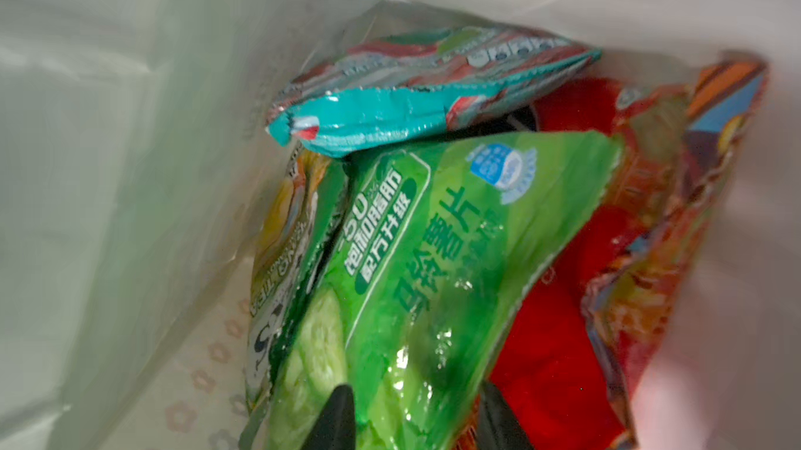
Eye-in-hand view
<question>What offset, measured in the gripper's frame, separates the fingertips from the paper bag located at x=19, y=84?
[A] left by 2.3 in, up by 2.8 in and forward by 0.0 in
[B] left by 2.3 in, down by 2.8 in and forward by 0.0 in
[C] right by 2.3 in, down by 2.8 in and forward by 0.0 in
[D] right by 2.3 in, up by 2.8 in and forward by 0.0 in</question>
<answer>A</answer>
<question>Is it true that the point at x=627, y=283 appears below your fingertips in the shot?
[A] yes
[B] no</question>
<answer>B</answer>
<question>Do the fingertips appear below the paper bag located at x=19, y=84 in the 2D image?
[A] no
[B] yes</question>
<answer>B</answer>
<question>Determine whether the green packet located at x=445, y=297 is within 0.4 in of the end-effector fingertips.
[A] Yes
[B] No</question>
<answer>B</answer>
